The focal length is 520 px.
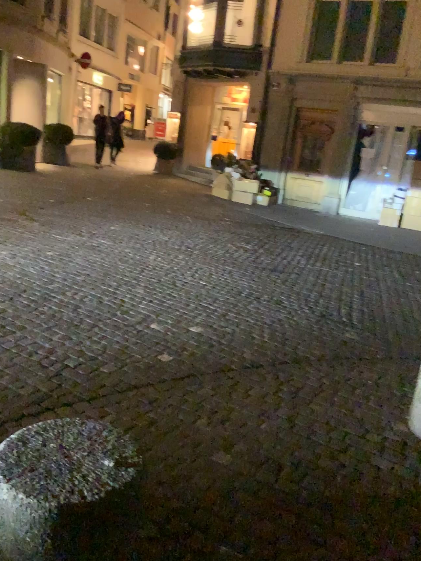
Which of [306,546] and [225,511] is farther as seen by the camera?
[225,511]

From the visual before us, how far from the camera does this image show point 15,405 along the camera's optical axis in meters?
2.66

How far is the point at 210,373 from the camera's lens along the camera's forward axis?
3.34 m

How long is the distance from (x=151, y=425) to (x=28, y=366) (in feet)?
3.02

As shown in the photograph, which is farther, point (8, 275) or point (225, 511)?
point (8, 275)

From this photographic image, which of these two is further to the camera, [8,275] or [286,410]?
[8,275]

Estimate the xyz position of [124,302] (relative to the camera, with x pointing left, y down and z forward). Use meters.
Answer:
(0.73, 0.19, 4.39)

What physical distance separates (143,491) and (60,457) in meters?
0.30

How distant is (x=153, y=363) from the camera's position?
336 cm

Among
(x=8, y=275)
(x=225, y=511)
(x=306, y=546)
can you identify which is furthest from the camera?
(x=8, y=275)

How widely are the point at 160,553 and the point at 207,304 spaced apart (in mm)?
2951

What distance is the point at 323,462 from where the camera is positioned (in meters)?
2.52

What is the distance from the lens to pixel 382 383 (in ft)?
11.6

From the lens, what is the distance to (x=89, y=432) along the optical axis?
5.90 feet

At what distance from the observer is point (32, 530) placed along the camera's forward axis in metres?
1.48

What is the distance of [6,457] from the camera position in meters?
1.61

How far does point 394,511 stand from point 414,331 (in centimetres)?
279

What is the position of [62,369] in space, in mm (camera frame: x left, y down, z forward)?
(882, 527, 3107)

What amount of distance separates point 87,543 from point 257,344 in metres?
2.55

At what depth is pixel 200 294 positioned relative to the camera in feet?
16.1

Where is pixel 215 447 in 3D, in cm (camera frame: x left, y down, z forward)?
(-2, 80, 252)

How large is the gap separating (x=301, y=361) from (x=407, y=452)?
1.12 meters

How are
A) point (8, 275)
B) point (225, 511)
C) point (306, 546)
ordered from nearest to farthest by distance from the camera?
1. point (306, 546)
2. point (225, 511)
3. point (8, 275)
